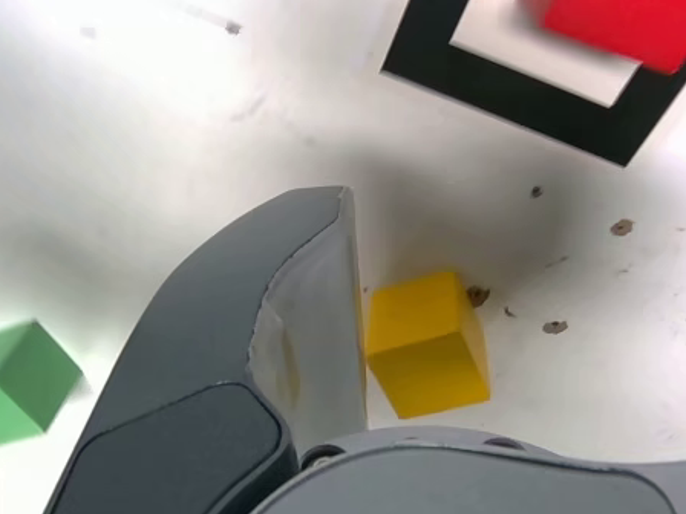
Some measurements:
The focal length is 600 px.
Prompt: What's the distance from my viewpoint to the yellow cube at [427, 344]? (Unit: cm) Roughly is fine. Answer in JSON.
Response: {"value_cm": 23}

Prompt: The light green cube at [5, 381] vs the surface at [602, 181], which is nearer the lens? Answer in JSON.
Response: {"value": "surface at [602, 181]"}

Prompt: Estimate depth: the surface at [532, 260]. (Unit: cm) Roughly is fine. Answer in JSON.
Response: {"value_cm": 25}

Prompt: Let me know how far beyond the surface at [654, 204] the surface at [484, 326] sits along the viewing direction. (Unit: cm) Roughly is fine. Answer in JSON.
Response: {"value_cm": 4}

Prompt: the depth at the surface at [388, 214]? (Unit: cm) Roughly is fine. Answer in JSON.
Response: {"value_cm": 24}

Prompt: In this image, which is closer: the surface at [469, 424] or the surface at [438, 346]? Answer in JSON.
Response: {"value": "surface at [438, 346]"}

